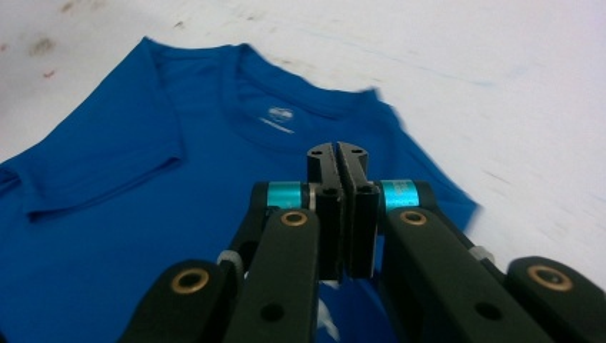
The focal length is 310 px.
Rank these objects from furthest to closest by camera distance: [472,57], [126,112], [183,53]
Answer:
[183,53], [126,112], [472,57]

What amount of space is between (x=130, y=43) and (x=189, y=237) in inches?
8.93

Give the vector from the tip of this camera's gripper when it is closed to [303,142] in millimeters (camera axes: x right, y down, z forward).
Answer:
(-8, -26, 99)

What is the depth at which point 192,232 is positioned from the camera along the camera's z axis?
0.197 meters

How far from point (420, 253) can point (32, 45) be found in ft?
1.464

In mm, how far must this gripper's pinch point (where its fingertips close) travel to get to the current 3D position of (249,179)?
105

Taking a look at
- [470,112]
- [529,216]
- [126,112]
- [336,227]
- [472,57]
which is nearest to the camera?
[336,227]

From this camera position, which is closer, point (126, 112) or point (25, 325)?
point (25, 325)

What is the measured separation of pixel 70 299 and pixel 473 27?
34.2 cm

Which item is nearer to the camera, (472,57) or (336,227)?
(336,227)

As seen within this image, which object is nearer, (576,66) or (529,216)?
(529,216)

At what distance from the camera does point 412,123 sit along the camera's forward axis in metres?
0.211

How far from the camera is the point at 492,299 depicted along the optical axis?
4.8 centimetres

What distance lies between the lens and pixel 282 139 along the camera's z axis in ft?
0.709

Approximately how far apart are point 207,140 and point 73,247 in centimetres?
11.4

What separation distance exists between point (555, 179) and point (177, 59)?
11.66 inches

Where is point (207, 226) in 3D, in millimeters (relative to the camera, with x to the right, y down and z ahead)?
(-60, 35, 196)

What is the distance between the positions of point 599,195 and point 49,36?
499 mm

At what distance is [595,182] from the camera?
0.572 feet

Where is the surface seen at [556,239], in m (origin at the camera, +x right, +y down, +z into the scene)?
(0.135, 0.036, 0.164)

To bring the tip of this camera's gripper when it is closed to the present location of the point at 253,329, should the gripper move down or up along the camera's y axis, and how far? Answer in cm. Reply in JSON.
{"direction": "down", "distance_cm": 1.7}

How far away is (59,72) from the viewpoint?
0.304 meters

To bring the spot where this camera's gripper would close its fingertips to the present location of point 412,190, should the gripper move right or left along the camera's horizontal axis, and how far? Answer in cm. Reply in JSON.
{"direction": "right", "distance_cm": 2.1}

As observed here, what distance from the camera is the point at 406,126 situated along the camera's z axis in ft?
0.692

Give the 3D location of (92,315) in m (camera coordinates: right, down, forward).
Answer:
(-0.125, 0.086, 0.184)

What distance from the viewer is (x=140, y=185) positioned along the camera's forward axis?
0.723ft

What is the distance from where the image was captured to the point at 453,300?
0.049 meters
